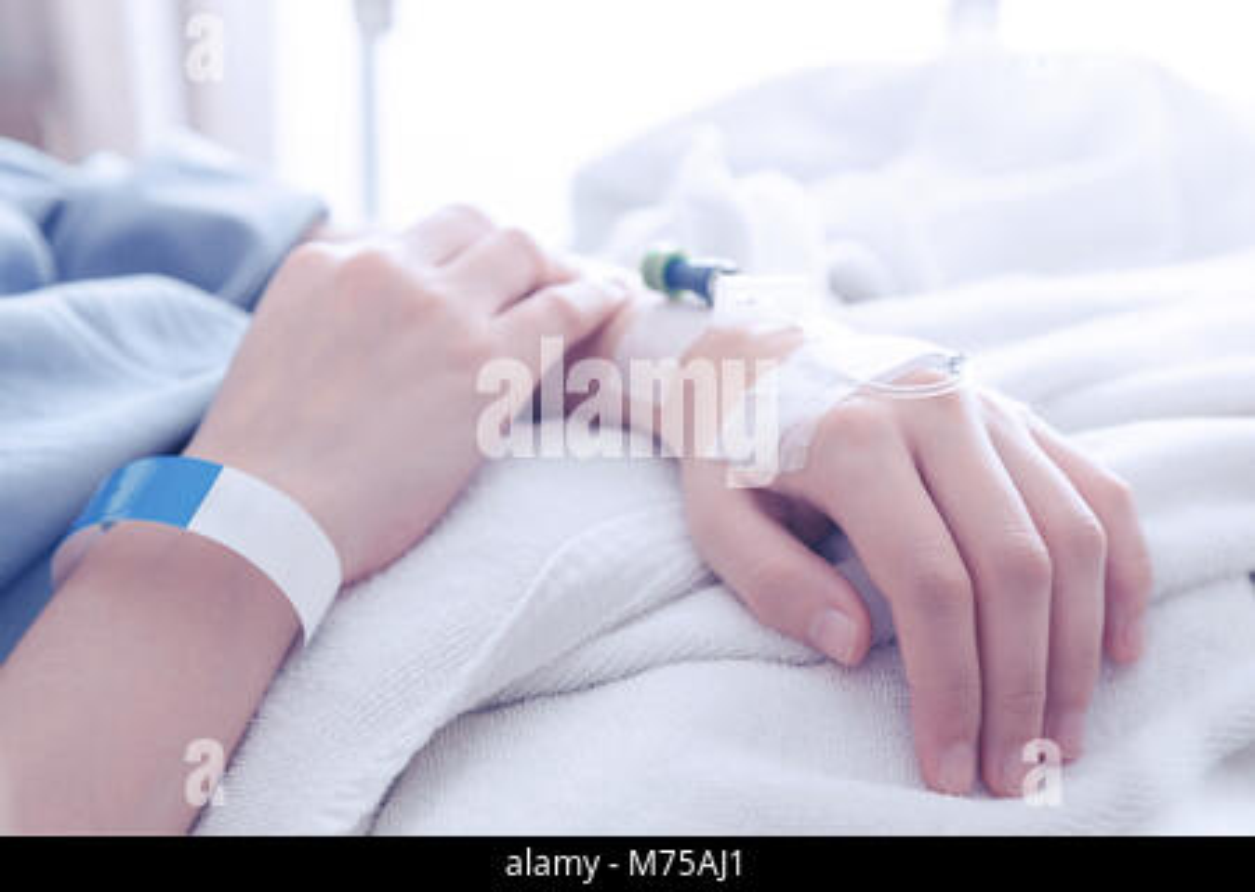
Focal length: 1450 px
1. Tell me the distance from the camera to the white hospital wristband seen at 218,522. (Unit: inches) A rough figure will do. Answer in JSON.
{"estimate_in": 14}
2. Distance of the white hospital wristband seen at 218,522 relative to the point at 18,271? (Unit: inches) A rough figure will do. Answer in JSON.
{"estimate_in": 8}
3. Is the point at 135,330 in front of the point at 467,570, as seen from the camera? Answer in JSON.
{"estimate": false}
4. What distance separates the point at 18,271 from the camera? (Unit: inches) A rough figure will do. Answer in JSON.
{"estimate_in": 20}
5. Find the real distance, not the image one, between the point at 135,330 and the point at 548,762. (Unit: inches) A rough figure will do. Answer in JSON.
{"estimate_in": 9}
6. Would you say the point at 548,762 sits under 26 inches away from the camera? Answer in JSON.
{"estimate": true}
